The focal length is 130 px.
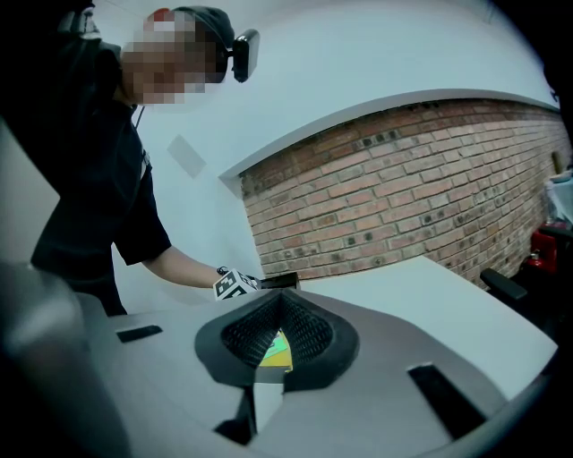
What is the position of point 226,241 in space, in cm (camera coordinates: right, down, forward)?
(-29.3, 8.6, 62.9)

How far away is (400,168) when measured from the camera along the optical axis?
47.2cm

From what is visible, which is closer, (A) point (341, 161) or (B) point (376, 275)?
(B) point (376, 275)

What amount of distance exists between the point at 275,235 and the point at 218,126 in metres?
0.73

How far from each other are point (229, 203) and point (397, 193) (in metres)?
0.83

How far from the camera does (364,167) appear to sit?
1.757 feet

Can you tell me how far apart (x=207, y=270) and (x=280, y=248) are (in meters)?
0.44

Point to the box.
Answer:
(279,358)

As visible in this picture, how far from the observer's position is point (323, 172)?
24.03 inches

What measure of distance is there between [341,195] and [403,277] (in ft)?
1.38

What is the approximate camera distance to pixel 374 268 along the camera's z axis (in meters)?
0.54

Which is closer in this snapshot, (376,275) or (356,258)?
(376,275)

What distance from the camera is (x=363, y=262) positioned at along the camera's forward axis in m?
0.56

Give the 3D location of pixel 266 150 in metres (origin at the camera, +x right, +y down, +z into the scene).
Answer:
(-0.093, -0.354, 0.599)

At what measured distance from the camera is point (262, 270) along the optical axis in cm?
77.6

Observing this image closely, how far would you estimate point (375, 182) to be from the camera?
522 mm

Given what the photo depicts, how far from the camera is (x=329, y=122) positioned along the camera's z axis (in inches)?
19.65
